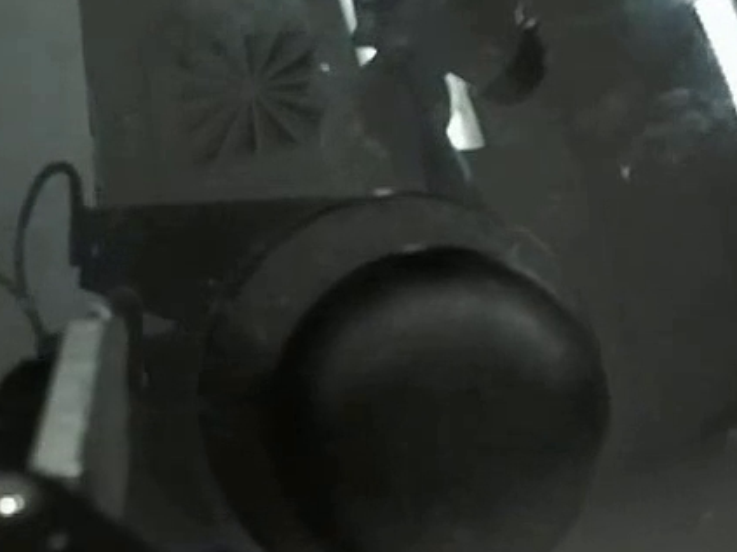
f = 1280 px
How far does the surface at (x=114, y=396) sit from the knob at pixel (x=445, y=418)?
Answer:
5.2 cm.
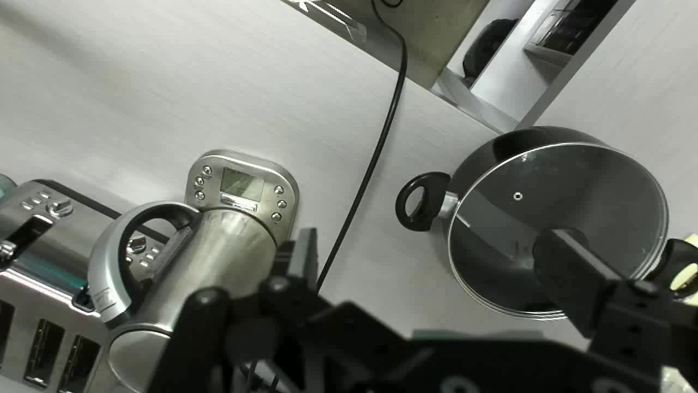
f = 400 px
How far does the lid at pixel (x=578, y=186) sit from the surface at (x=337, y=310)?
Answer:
53.8 cm.
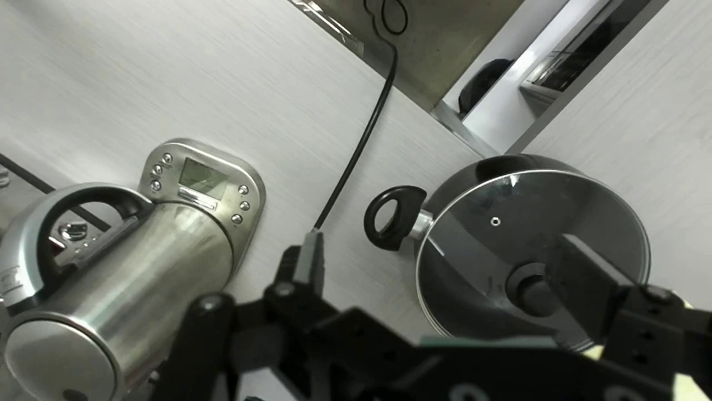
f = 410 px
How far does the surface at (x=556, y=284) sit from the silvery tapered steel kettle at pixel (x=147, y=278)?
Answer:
44.5 cm.
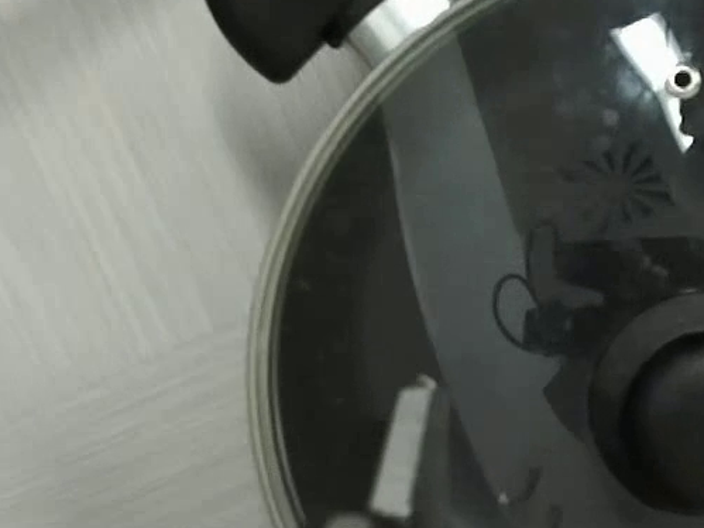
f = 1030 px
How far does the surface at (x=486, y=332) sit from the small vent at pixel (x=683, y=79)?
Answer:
8.9 cm.
